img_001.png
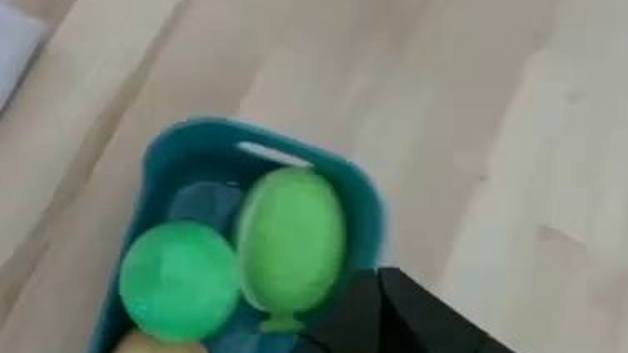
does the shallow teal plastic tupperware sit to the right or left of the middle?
Left

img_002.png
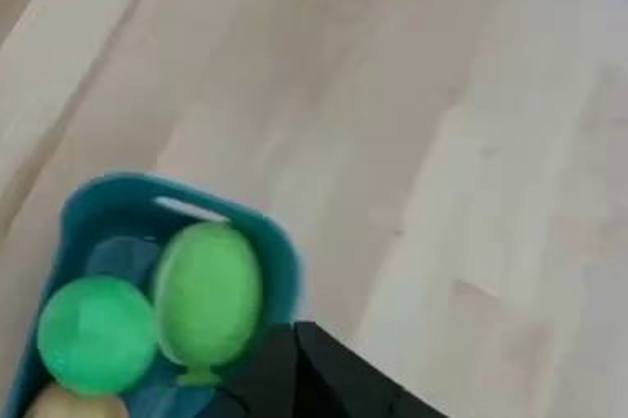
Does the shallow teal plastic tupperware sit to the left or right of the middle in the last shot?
Left

